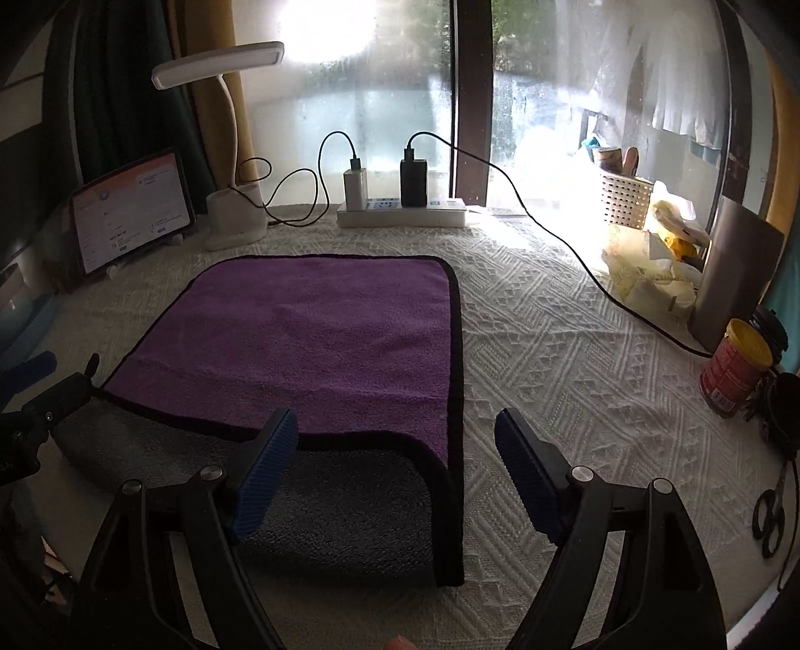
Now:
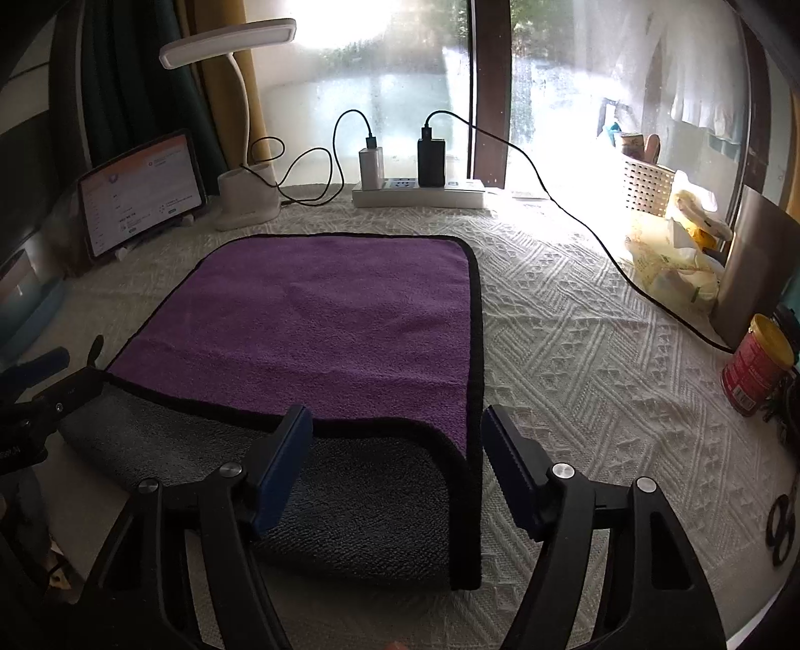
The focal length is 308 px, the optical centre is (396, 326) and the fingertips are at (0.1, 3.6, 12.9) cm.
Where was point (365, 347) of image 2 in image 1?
[351, 365]
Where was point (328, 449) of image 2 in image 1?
[319, 461]
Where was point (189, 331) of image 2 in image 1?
[183, 351]
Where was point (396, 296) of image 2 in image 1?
[380, 316]
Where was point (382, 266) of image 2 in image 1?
[366, 287]
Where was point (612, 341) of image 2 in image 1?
[588, 353]
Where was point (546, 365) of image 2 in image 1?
[523, 378]
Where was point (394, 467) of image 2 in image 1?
[381, 476]
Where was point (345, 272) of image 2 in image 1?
[331, 293]
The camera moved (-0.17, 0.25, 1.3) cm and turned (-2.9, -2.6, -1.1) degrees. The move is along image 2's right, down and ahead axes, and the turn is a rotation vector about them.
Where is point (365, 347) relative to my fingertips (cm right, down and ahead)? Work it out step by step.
Match in image 1: (351, 365)
Lens distortion: small
With the camera's turn undone = (351, 365) rotated by (2.9, 2.6, 1.1) degrees = (365, 348)
Parallax in y = 348 - 347 = 1 px, too small to triangulate
Depth: about 19.5 cm
Right of the camera = (x - centre x) * depth / focal length = (365 - 396) * 19.5 / 308 = -2.0 cm
Down from the camera = (y - centre y) * depth / focal length = (347 - 326) * 19.5 / 308 = 1.3 cm
From the fingertips = (right, down, depth) - fingertips = (-2.0, 1.3, 19.5) - (0.1, 3.6, 12.9) = (-2.1, -2.3, 6.6) cm
Would closing now pinch that exact spot? no
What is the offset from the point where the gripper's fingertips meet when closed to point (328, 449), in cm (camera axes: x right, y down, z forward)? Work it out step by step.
Match in image 1: (319, 461)
Lens distortion: small
With the camera's turn undone = (319, 461) rotated by (2.9, 2.6, 1.1) degrees = (333, 440)
Parallax in y = 440 - 449 = -9 px, too small to triangulate
Depth: about 13.7 cm
Right of the camera: about -3.3 cm
Down from the camera: about 5.9 cm
From the fingertips = (right, down, depth) - fingertips = (-3.3, 5.9, 13.7) - (0.1, 3.6, 12.9) = (-3.4, 2.3, 0.8) cm
Would closing now pinch that exact spot? no
